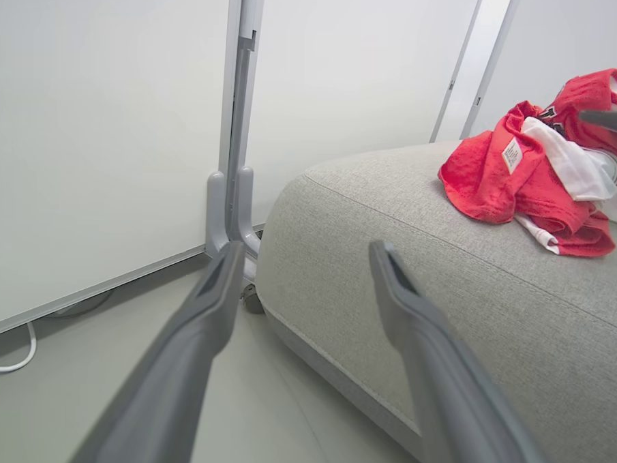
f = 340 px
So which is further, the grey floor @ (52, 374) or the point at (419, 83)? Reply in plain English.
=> The point at (419, 83), I'd say.
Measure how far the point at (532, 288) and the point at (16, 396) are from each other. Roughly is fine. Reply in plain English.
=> 65 cm or so.
